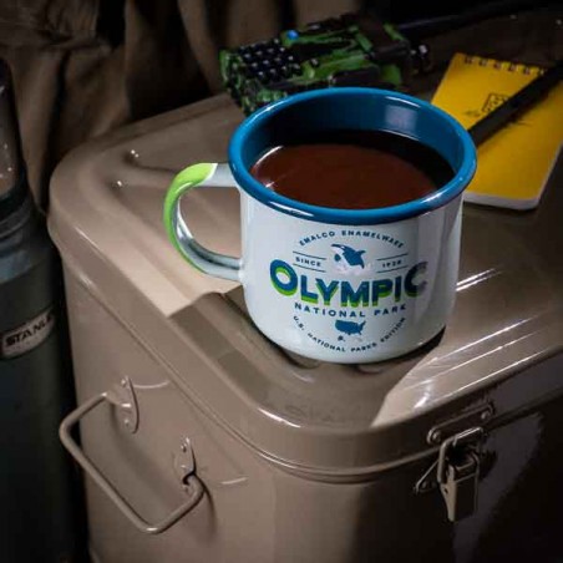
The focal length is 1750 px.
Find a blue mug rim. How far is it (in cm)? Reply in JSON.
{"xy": [336, 212], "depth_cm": 65.3}
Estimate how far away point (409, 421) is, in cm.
69.3
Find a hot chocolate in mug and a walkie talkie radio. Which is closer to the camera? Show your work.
Hot chocolate in mug: pixel (334, 247), depth ~ 66.1 cm
Walkie talkie radio: pixel (316, 61), depth ~ 82.7 cm
Compare the depths: 66.1 < 82.7
Answer: hot chocolate in mug
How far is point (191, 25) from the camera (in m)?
0.861
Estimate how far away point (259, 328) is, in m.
0.716
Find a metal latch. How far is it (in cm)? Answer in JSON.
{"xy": [456, 472], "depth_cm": 71.7}
